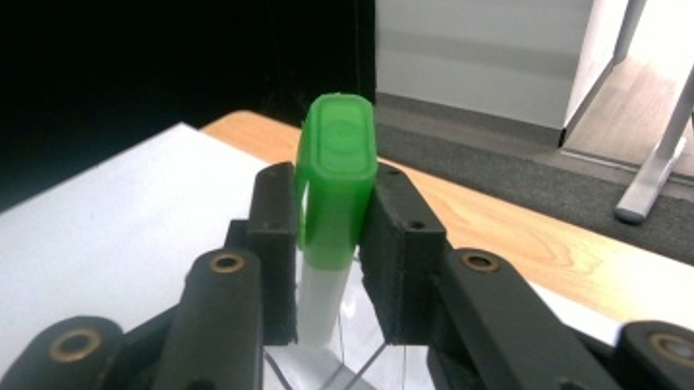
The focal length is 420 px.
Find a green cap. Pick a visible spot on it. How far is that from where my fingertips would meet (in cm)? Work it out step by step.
Where the fingertips would meet: pixel (322, 205), depth ≈ 11.2 cm
Green cap: pixel (337, 163), depth ≈ 9.0 cm
Ahead = object depth - fingertip depth = 9.0 - 11.2 = -2.2 cm
Right of the fingertips ≈ 0.2 cm
Down from the fingertips ≈ -1.1 cm
Distance = √(ahead² + right² + down²) = √((-2.2)² + 0.2² + (-1.1)²) = 2.5 cm
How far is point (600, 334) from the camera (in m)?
0.244
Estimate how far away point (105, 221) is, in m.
0.402
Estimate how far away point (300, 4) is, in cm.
130.6
